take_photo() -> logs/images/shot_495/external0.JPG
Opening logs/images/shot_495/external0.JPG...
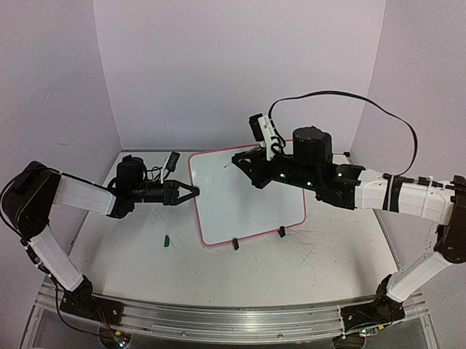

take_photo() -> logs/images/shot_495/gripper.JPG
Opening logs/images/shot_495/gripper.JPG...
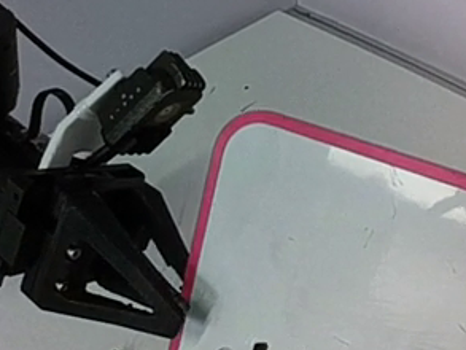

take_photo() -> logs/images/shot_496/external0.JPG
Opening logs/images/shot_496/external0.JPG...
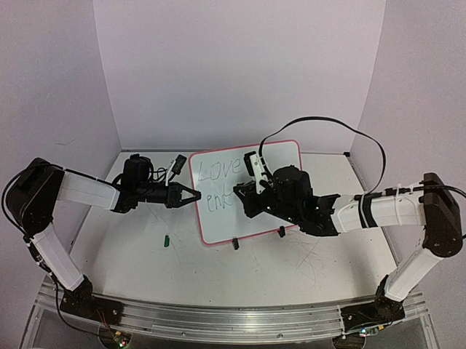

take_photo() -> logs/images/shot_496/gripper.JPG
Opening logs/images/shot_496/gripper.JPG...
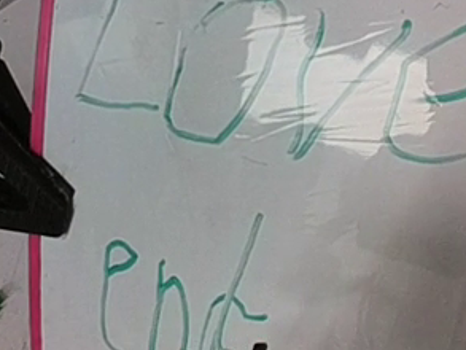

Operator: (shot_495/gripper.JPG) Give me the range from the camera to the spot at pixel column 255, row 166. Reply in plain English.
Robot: Its depth is about 9.9 in.
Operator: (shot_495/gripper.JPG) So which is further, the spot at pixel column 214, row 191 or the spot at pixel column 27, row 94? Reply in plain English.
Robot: My answer is the spot at pixel column 27, row 94.
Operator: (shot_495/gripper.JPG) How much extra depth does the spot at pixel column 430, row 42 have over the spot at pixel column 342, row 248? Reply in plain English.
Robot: It's 17.2 in deeper.
